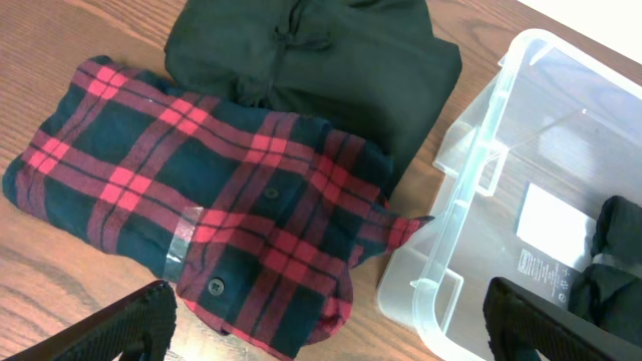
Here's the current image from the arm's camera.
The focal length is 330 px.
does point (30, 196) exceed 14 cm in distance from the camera yes
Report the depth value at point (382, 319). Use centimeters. The camera is 30.8 cm from point (382, 319).
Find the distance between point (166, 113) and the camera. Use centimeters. The depth is 27.0 cm.
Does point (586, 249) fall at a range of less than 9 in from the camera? no
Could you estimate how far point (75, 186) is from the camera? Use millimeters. It's 244 mm away.
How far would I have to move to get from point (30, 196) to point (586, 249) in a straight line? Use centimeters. 54.1 cm
